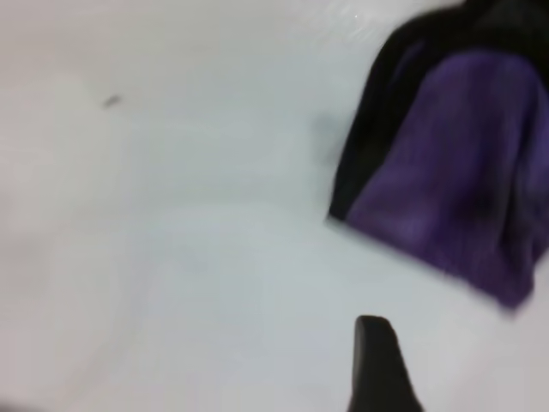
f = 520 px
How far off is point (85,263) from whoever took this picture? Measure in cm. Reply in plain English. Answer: Close to 29.4 cm.
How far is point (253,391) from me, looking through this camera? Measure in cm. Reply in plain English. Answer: Close to 31.6 cm.
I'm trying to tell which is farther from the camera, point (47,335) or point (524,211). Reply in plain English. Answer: It's point (47,335).
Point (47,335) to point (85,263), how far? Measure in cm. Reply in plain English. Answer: Approximately 6.6 cm.
